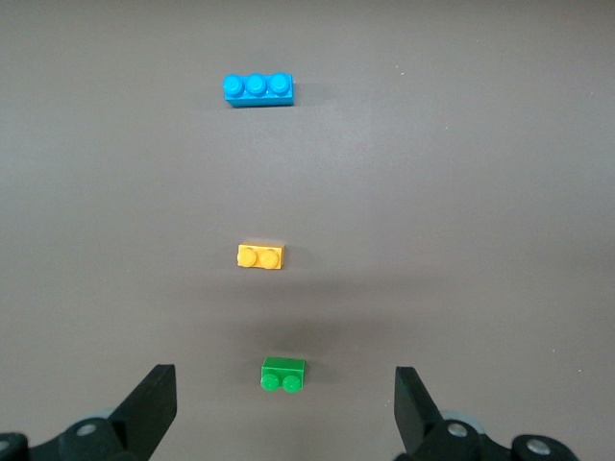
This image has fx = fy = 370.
Does the green two-stud brick seen at (281,372) measure under 9cm across?
1) No 2) Yes
2) Yes
With respect to the green two-stud brick seen at (281,372), does the blue three-stud brick seen at (253,90) appear down or up in the frame?
1) up 2) down
1) up
is the blue three-stud brick seen at (253,90) more than 2cm across
1) No 2) Yes
2) Yes
